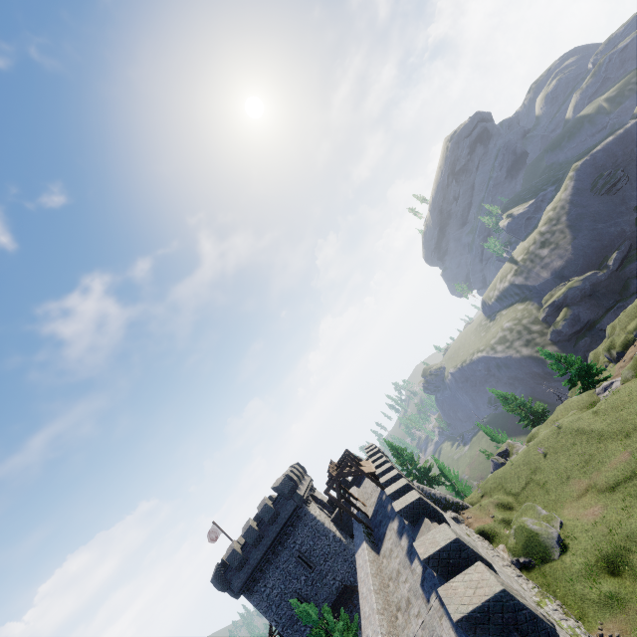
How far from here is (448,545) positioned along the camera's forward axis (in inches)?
387

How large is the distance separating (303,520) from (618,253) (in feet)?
291

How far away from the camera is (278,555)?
3189 centimetres

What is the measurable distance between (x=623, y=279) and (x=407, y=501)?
296 feet

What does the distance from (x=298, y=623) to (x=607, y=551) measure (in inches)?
1052

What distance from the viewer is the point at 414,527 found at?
1434 centimetres

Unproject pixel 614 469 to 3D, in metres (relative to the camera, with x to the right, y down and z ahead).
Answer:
(22.31, 11.36, 24.00)

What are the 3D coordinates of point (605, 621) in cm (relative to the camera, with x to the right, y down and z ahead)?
(1513, 1597, 1678)

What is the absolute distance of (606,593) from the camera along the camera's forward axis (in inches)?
698

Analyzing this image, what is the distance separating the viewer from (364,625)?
12.8m

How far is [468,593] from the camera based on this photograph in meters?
7.44

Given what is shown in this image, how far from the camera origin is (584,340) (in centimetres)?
7138

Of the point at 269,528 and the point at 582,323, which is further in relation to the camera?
the point at 582,323

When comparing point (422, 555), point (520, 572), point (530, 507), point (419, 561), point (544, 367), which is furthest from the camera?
point (544, 367)

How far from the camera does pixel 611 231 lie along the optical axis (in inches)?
3110

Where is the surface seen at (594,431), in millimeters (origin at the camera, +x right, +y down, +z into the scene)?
(24159, 9881, 27859)

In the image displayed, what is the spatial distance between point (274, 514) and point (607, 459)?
29.5 meters

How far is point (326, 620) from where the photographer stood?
2406 centimetres

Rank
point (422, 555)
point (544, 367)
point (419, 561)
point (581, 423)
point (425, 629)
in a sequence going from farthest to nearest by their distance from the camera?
point (544, 367), point (581, 423), point (419, 561), point (425, 629), point (422, 555)

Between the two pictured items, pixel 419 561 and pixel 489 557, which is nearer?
pixel 419 561

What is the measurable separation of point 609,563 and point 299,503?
24047mm

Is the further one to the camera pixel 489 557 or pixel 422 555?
pixel 489 557

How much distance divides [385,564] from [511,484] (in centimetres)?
2402
